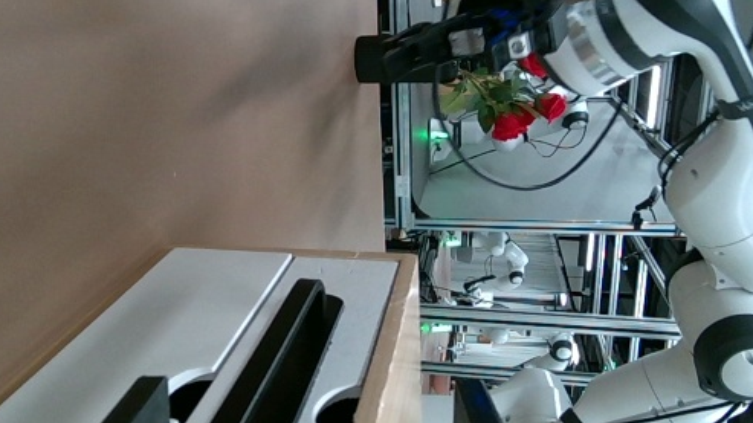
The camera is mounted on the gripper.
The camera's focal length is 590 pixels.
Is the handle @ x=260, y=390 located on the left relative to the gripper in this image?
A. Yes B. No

A

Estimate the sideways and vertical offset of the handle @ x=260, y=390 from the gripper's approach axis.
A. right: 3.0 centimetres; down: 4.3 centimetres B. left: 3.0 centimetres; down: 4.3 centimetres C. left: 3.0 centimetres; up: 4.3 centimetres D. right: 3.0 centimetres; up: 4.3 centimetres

B

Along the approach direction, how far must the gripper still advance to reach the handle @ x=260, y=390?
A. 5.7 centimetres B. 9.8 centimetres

B

